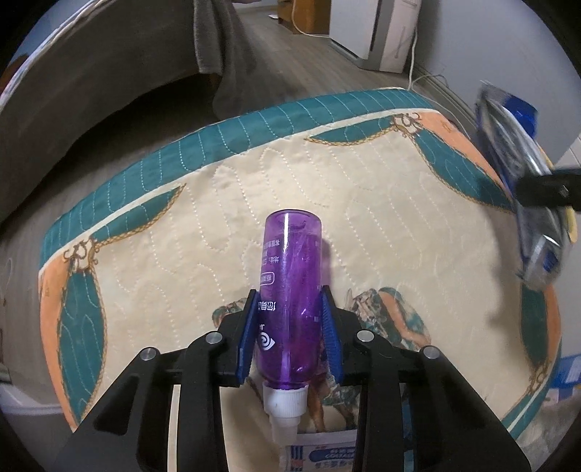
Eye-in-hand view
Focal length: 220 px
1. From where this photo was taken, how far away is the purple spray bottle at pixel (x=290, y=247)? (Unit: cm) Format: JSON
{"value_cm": 10.6}
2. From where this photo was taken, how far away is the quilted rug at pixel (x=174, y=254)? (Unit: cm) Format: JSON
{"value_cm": 13.4}
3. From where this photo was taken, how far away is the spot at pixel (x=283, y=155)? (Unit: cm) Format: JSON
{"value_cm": 16.0}
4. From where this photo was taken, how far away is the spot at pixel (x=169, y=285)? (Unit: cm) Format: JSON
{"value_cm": 12.6}
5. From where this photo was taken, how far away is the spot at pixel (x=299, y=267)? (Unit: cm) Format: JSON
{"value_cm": 10.3}
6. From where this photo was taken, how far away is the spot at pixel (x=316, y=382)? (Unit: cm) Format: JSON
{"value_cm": 10.7}
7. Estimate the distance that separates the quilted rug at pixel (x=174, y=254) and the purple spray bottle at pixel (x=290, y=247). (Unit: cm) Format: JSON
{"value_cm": 8.2}
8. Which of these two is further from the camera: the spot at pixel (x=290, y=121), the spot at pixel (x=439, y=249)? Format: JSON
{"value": "spot at pixel (x=290, y=121)"}
